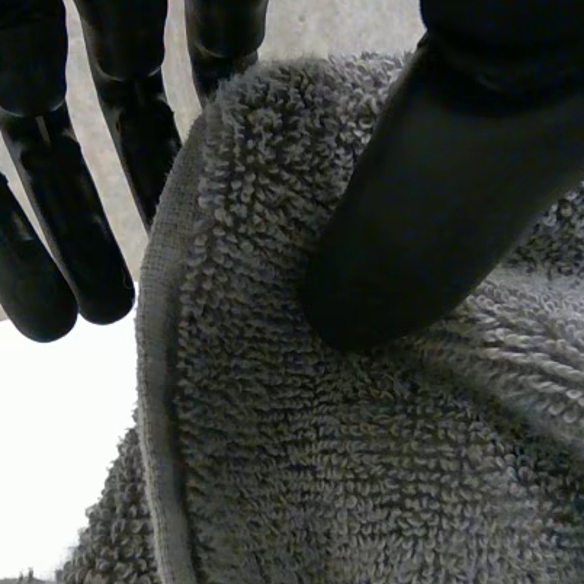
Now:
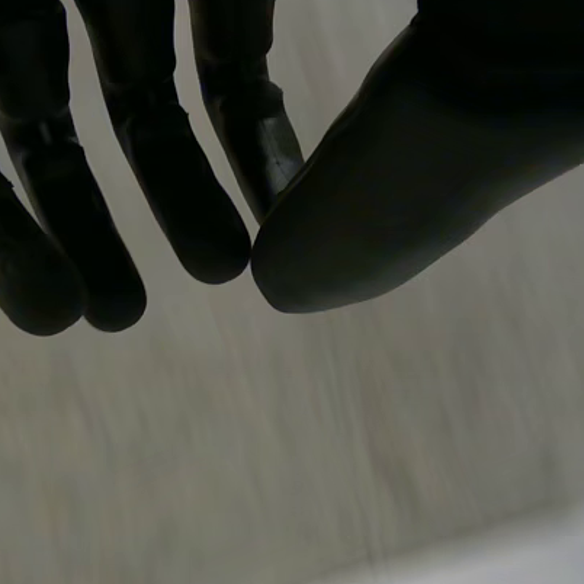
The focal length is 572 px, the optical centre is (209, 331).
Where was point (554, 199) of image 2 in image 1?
out of view
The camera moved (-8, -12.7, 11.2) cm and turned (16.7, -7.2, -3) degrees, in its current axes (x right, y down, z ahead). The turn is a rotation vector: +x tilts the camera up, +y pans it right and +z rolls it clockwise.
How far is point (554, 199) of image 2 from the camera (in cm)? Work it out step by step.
Match in image 1: out of view, so can't triangulate
Depth by eye: about 61.1 cm
